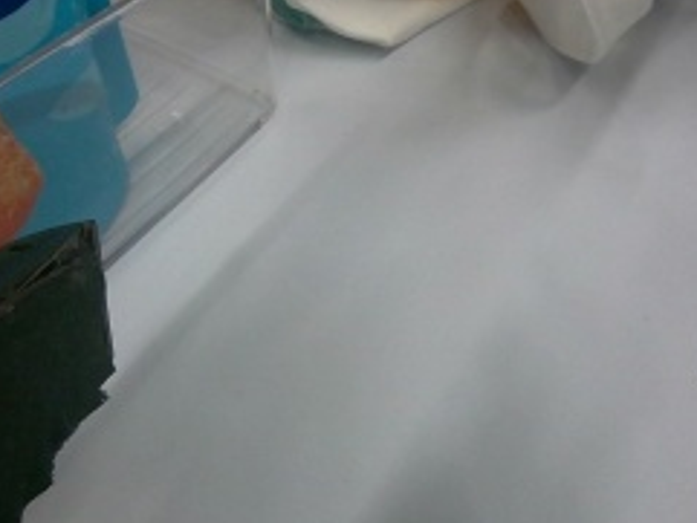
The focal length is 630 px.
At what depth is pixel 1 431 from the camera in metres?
0.068

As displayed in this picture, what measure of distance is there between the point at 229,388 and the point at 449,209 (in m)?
0.097

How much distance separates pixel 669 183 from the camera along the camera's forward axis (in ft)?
0.759

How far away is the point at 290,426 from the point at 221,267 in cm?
5.8

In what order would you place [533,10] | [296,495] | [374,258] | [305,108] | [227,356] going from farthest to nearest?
[533,10] > [305,108] > [374,258] > [227,356] > [296,495]

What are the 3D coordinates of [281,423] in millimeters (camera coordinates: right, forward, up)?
(-18, 174, -44)

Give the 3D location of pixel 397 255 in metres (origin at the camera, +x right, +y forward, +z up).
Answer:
(0.016, 0.208, 0.002)

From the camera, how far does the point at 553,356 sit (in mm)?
188

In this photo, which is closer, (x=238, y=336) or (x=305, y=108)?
(x=238, y=336)

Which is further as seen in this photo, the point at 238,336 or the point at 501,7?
the point at 501,7

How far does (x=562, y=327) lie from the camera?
0.636ft

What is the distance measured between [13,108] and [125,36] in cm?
3.6

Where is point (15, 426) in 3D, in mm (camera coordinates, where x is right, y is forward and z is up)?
(-37, 70, -18)

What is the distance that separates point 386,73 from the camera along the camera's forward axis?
265mm

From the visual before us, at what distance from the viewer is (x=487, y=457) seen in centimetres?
17.0

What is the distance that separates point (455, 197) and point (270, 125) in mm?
78

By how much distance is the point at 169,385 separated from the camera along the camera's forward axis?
0.588 feet

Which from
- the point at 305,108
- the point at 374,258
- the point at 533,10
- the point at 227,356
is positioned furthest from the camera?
the point at 533,10

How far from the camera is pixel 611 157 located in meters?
0.239

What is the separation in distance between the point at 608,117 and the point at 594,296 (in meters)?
0.092

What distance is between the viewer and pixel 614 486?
0.547 feet

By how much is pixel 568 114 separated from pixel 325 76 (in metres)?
0.102

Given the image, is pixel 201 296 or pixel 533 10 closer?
pixel 201 296
